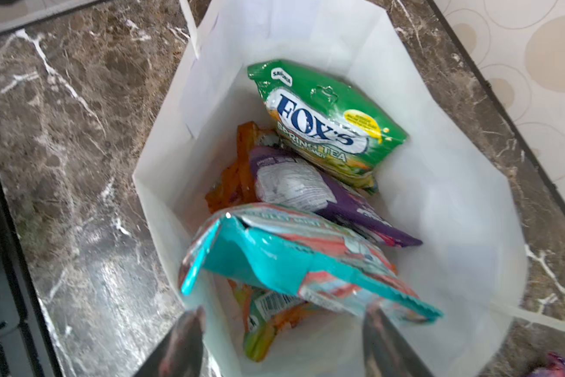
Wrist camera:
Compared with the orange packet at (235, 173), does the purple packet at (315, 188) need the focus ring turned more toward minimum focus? yes
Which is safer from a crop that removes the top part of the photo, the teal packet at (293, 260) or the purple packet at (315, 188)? the teal packet
